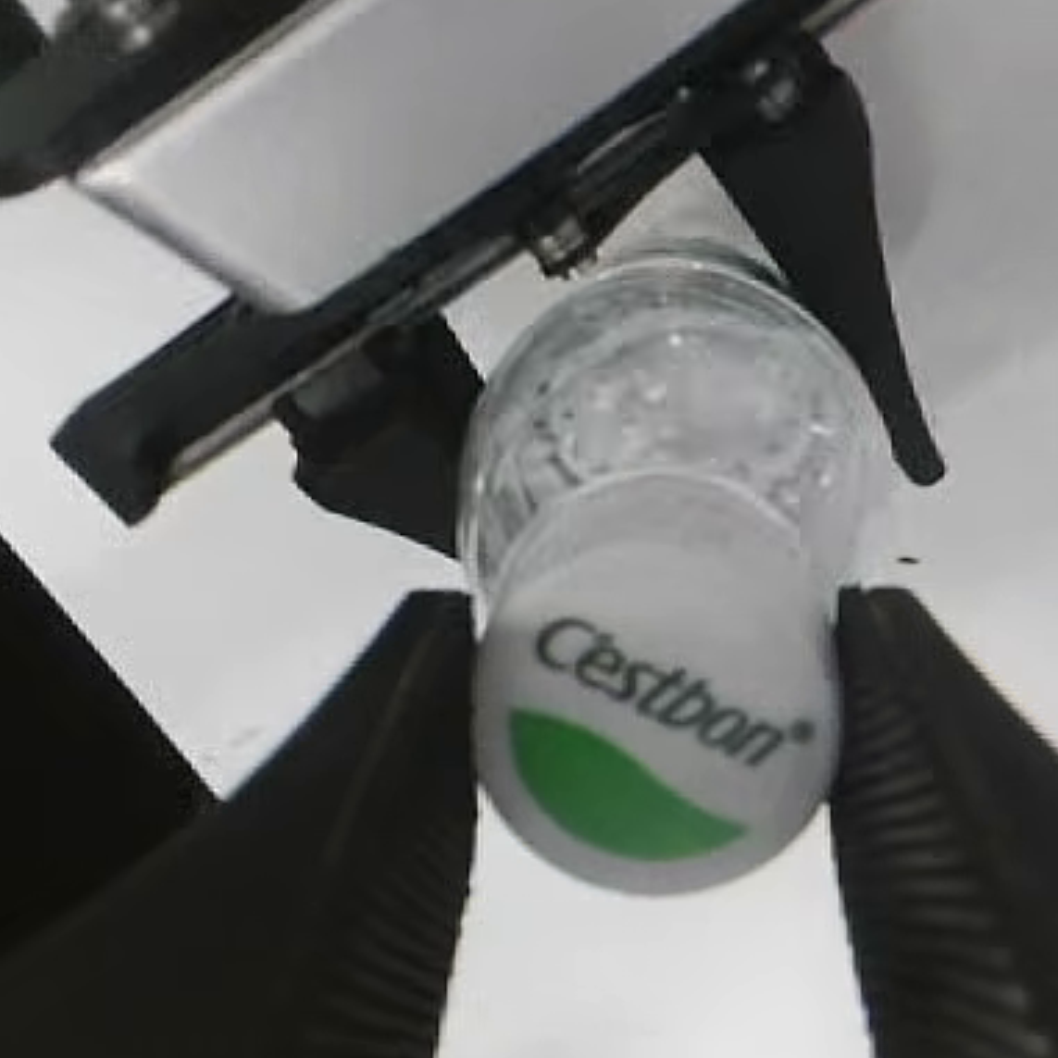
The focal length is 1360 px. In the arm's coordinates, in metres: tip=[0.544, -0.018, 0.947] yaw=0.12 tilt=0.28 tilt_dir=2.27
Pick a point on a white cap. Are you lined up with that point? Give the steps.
White cap: pixel (659, 723)
Spot straight below the gripper: (660, 693)
Error right in the image ~ 0.002 m
Error up in the image ~ 0.002 m
Image right, in the arm's axes = (cos(yaw), sin(yaw)) = (cos(0.12), sin(0.12)) = (0.993, 0.120)
Image up, in the arm's axes = (-sin(yaw), cos(yaw)) = (-0.120, 0.993)
Move = error right * image right + error up * image up = 0.002 * (0.993, 0.120) + 0.002 * (-0.120, 0.993) = (0.002, 0.002) m
New position = tip + move = (0.544, -0.018) + (0.002, 0.002) = (0.546, -0.016) m
Distance to move = sqrt(0.002**2 + 0.002**2) = 0.003 m
Lined up (within 0.02 m)? 0.003 < 0.02, so yes
